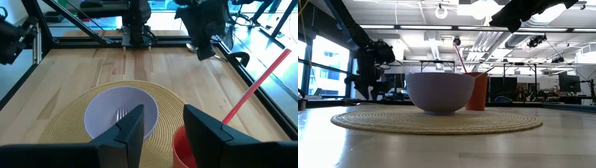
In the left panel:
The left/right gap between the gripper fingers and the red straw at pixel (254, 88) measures 13cm right.
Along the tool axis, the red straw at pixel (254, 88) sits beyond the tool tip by 10cm.
